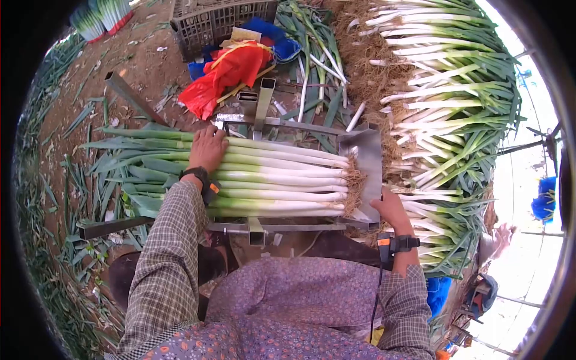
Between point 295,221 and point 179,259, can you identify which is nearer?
point 179,259

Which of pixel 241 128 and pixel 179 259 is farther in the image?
pixel 241 128

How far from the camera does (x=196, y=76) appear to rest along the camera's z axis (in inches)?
24.75

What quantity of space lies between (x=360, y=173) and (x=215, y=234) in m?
0.538

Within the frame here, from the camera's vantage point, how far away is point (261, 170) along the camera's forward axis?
49.1cm

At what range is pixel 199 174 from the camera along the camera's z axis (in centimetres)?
37.1

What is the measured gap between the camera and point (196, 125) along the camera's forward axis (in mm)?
666

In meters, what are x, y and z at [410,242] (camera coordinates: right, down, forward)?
(0.250, 0.110, 0.322)

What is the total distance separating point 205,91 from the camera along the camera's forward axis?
24.38 inches

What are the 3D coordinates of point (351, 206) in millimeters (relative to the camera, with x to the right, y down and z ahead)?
(179, 47, 546)

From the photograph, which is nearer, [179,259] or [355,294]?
[179,259]

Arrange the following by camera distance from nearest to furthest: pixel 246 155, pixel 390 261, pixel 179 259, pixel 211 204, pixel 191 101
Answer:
pixel 179 259 → pixel 390 261 → pixel 211 204 → pixel 246 155 → pixel 191 101

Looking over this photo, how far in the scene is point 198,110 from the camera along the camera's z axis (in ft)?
2.118

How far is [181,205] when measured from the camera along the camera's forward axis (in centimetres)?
27.0

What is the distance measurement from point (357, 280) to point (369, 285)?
3.2 cm

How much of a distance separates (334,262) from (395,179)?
495 mm

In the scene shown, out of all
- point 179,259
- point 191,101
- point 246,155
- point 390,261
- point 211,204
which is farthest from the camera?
point 191,101

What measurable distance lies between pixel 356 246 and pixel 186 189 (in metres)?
0.515

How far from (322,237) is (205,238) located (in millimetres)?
460

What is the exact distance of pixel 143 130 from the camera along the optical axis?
15.46 inches

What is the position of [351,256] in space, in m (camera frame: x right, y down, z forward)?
(0.188, 0.209, 0.540)

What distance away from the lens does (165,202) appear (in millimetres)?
262

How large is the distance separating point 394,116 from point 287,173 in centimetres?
41.4
